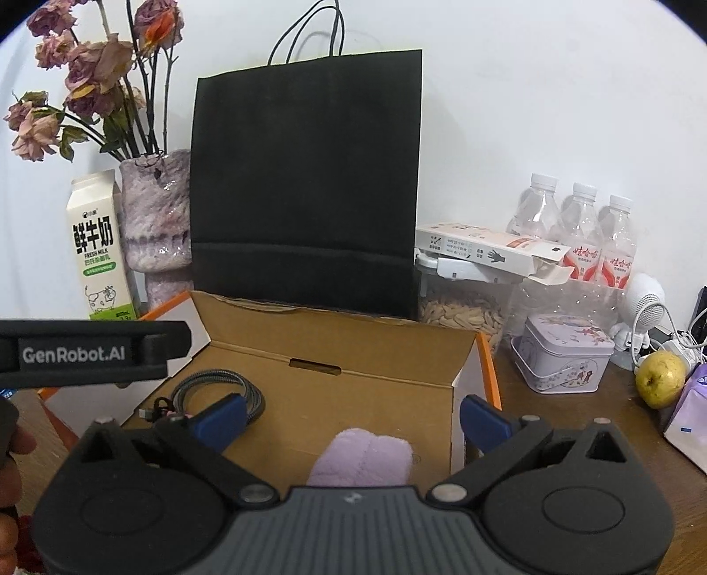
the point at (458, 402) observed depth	0.28 m.
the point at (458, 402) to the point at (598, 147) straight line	0.38 m.
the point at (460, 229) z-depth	0.33 m.
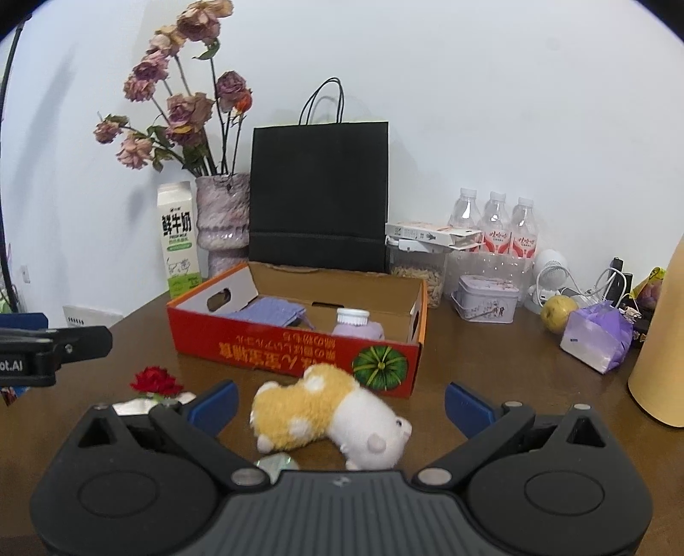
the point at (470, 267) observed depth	0.58 m.
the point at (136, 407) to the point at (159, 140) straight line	0.52 m.
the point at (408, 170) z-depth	0.58 m.
